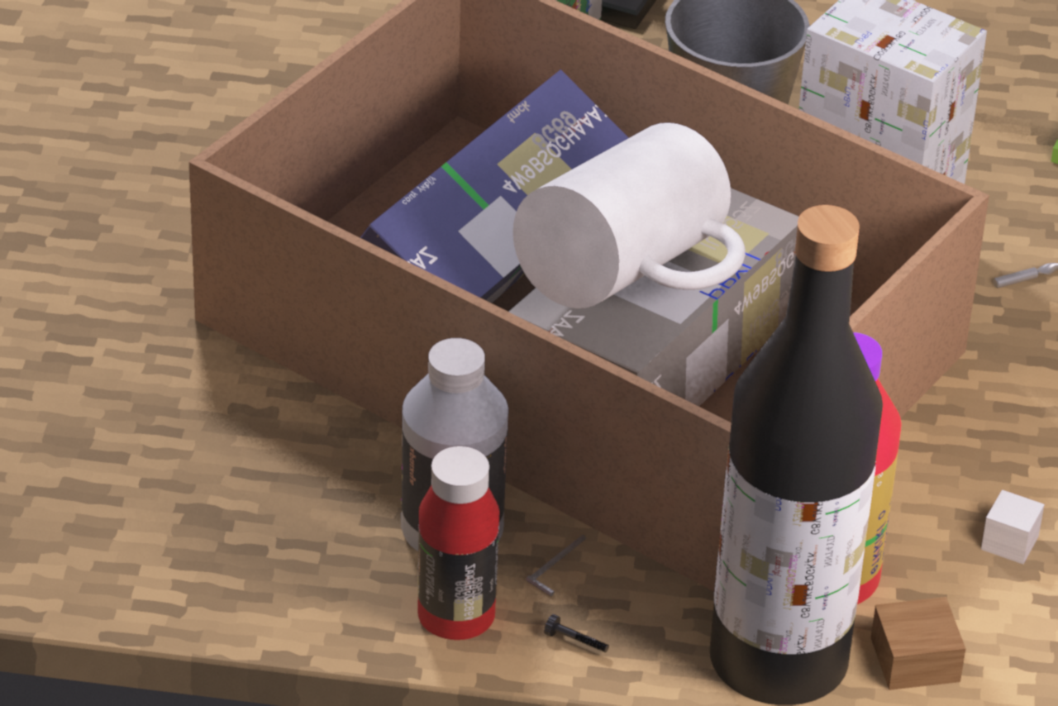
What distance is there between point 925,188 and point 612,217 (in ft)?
0.70

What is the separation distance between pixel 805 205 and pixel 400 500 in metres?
0.32

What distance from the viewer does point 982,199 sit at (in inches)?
79.88

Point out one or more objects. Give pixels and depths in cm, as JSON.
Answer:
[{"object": "hex key", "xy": [550, 564], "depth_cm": 196.1}, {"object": "block", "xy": [1012, 527], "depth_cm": 196.4}]

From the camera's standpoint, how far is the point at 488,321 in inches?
76.59

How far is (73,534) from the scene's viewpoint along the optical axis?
6.465ft

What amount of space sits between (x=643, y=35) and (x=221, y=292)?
405 mm

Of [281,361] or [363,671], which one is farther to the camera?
[281,361]

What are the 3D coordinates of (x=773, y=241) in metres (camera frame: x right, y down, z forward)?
(0.142, -0.065, 2.063)

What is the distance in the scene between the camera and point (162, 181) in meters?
2.21

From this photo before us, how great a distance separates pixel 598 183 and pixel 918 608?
0.958 ft

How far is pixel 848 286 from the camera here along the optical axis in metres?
1.74

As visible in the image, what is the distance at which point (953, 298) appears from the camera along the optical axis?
6.741 ft

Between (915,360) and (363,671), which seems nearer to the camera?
(363,671)

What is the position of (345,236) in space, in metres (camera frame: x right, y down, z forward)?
(-0.103, -0.066, 1.986)

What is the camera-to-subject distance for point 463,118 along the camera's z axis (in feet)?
7.42

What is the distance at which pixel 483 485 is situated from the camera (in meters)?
1.86

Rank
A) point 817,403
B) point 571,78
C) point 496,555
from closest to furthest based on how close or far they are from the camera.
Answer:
point 817,403 < point 496,555 < point 571,78
